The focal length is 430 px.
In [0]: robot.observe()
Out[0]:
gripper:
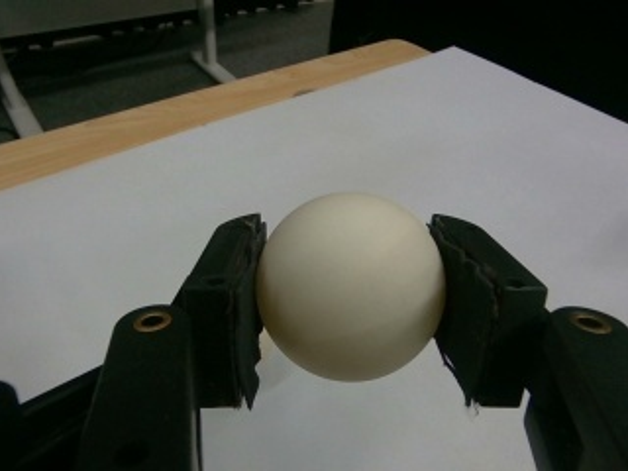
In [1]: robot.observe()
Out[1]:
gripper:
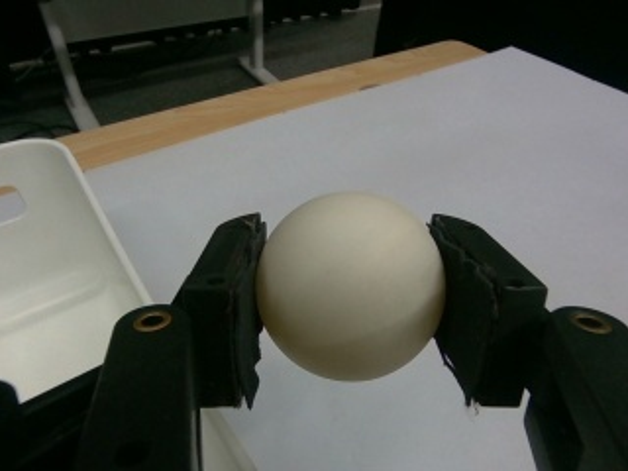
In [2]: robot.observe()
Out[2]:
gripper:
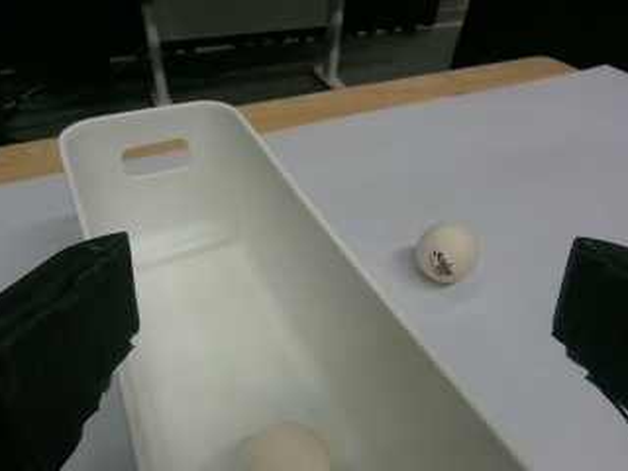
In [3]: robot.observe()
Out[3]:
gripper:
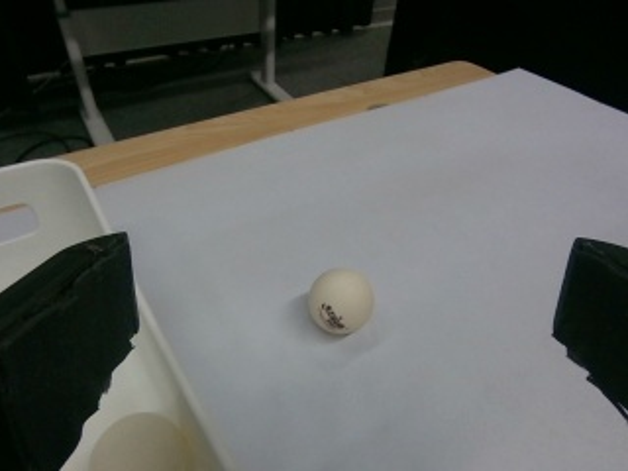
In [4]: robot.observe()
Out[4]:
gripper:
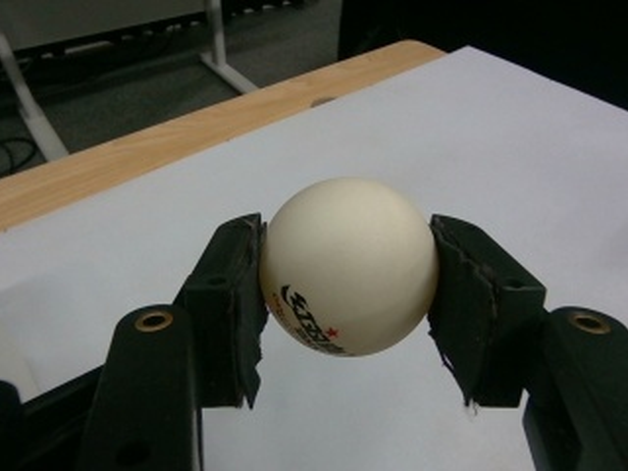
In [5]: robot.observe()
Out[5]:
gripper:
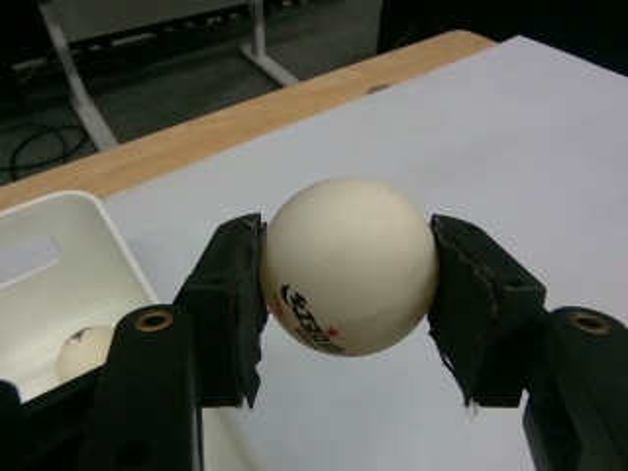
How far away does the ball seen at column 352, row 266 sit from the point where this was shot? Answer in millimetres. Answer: approx. 84 millimeters
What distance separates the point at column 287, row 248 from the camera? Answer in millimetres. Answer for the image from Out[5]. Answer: approx. 89 millimeters
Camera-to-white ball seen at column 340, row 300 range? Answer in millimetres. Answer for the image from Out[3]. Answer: approx. 246 millimeters
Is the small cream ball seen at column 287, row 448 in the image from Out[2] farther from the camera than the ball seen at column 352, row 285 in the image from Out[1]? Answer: yes
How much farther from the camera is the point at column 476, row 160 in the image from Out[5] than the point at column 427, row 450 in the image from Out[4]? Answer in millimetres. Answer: 187 millimeters
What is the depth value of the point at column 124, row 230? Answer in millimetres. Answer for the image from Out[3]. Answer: approx. 320 millimeters
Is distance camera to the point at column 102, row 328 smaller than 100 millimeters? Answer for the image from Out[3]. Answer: yes
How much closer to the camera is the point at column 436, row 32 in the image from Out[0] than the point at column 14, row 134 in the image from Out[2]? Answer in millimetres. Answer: 379 millimeters
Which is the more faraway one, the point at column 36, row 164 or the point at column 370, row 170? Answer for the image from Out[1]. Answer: the point at column 370, row 170
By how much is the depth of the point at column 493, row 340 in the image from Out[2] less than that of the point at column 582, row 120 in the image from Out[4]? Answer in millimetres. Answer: 215 millimeters
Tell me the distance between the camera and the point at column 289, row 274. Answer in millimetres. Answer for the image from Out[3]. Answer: approx. 302 millimeters
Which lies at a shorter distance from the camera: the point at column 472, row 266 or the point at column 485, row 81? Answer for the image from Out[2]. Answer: the point at column 472, row 266
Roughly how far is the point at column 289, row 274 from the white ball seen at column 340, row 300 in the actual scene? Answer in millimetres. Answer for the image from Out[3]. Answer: approx. 66 millimeters
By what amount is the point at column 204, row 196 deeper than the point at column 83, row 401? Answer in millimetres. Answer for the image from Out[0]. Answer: approx. 263 millimeters
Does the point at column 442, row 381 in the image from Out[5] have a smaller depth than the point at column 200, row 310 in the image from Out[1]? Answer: no
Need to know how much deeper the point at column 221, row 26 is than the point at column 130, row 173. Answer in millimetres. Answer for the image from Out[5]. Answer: approx. 1738 millimeters
